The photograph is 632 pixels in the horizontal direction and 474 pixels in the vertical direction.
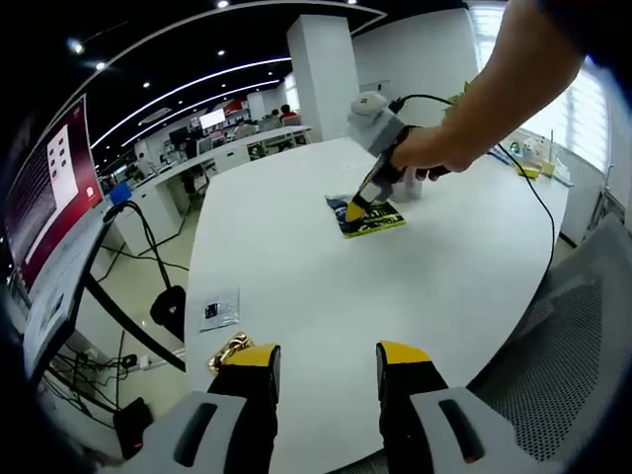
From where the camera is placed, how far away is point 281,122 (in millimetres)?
3531

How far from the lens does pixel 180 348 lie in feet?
3.285

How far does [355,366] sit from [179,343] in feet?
4.609

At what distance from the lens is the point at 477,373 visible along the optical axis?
0.453 ft

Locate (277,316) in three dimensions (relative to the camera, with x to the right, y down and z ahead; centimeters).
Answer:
(-5.7, 7.9, 23.7)

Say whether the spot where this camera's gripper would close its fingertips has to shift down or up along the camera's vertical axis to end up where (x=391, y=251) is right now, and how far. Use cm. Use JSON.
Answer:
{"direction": "up", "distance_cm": 4.9}

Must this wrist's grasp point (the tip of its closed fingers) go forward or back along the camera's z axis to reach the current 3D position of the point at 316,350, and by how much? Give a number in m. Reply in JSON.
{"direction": "forward", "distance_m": 0.074}

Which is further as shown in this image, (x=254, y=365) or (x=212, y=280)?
(x=212, y=280)

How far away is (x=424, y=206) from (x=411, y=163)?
173mm

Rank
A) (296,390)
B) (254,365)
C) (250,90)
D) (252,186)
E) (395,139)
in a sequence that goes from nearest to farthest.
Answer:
(254,365) < (296,390) < (395,139) < (252,186) < (250,90)

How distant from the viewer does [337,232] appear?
353mm

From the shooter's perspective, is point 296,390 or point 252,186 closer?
point 296,390

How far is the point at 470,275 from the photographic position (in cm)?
23.5

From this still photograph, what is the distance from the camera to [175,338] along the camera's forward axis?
1060 mm

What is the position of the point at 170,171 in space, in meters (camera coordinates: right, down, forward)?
(-2.233, -1.135, 2.233)

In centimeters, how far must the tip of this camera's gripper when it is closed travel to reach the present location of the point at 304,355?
9.3

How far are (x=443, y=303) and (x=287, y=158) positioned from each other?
34.06 inches

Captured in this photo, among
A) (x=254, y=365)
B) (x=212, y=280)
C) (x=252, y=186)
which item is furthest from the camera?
(x=252, y=186)

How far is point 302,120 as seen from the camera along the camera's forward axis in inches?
109.09

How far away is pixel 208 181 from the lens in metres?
3.243

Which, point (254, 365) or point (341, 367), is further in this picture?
point (341, 367)

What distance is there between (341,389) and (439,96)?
3066 mm

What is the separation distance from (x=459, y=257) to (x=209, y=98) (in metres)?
7.004

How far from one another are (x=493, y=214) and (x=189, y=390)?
1.931ft

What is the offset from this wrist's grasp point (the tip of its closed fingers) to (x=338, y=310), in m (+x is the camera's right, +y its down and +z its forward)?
(0.017, 0.019, 0.109)

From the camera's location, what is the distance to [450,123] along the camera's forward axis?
6.81 inches

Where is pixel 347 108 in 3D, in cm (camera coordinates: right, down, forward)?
(30.2, -198.3, 241.8)
